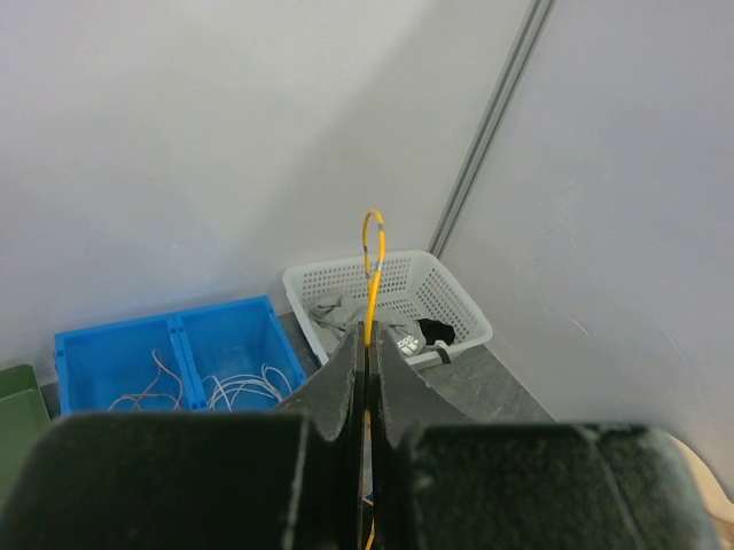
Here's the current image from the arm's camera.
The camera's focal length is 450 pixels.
Q1. Assess if the point at x=125, y=197 is at a larger distance from the camera than the point at x=663, y=418. (Y/N)
A1. N.

Q2. How far away does the point at x=116, y=124 sit from the point where this was shot? Measure in cm. Digits only.
A2. 52

Q3. What is the distance between the camera and the point at x=607, y=416? Measure in cm. Digits only.
A3. 82

Q4. Please determine how far apart the point at x=52, y=371 and the point at x=116, y=124 are. Measure in cm. Digits only.
A4. 42

